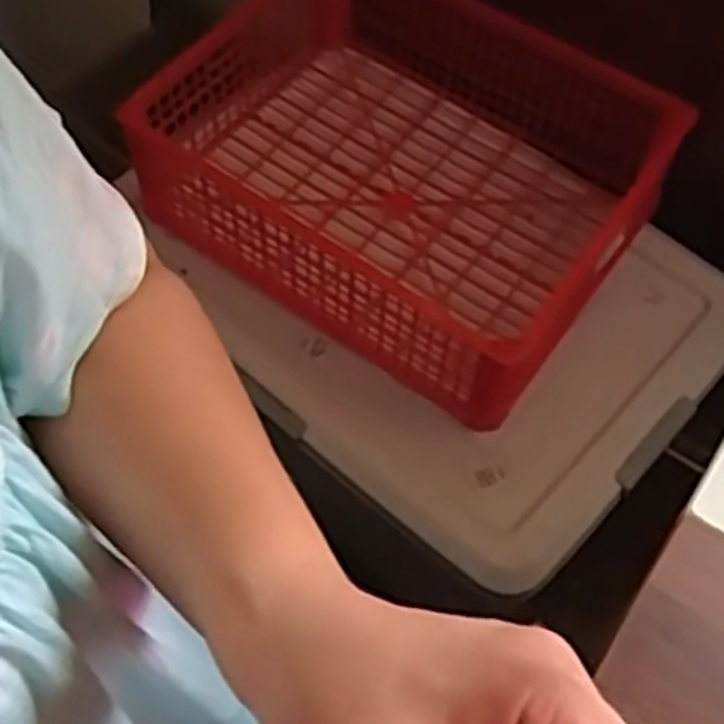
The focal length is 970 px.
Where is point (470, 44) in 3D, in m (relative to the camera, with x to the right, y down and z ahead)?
(0.114, -0.335, 1.010)

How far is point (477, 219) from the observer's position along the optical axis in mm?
1017

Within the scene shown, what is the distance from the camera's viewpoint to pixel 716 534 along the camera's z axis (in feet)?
1.364

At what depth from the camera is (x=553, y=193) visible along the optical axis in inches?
40.84

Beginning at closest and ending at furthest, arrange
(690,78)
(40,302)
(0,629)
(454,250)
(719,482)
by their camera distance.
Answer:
(0,629) < (40,302) < (719,482) < (690,78) < (454,250)

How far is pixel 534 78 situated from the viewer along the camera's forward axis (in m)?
0.994

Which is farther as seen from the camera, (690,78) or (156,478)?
(690,78)

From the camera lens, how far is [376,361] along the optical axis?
0.960m

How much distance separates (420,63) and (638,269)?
1.085ft

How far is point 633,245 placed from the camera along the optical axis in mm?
1047

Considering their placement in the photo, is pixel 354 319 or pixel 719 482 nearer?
pixel 719 482

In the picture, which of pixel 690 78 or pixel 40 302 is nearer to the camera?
pixel 40 302

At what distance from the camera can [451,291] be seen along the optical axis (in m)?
0.979

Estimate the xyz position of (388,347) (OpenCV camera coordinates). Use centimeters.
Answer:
(2.6, -1.4, 94.0)

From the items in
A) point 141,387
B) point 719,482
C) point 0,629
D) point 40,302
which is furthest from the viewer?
point 719,482

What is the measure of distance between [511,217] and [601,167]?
0.368 ft

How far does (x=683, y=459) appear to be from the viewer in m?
0.887

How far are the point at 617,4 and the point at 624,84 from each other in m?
0.081

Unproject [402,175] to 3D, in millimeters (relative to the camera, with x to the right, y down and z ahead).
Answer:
(44, -202, 1040)

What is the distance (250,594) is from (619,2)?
78.2 centimetres

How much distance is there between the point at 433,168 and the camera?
1046 millimetres

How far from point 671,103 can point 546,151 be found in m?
0.173

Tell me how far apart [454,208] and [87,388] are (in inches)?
28.50
